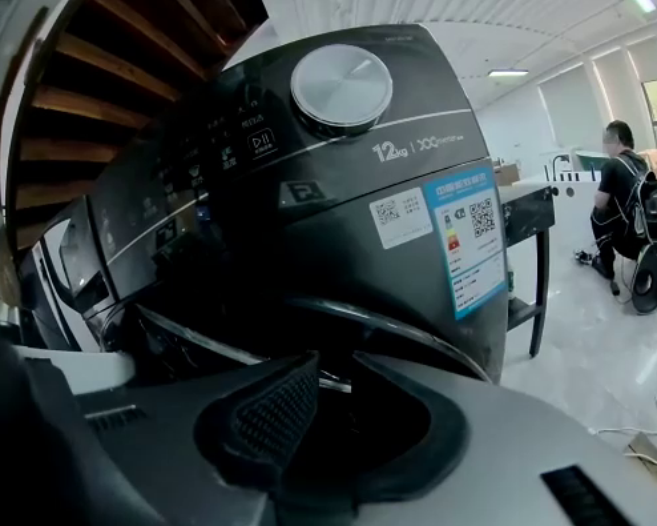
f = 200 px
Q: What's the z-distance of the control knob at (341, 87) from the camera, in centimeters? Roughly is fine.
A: Depth: 10 cm.
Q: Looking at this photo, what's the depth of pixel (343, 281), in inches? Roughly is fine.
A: Pixel (343, 281) sits about 5 in away.
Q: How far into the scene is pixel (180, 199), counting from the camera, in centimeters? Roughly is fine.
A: I'd say 13 cm.
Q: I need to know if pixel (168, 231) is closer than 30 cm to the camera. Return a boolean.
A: True
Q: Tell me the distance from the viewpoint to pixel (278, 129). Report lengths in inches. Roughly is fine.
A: 5 in.
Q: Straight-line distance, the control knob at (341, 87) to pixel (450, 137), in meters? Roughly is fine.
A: Around 0.08 m.
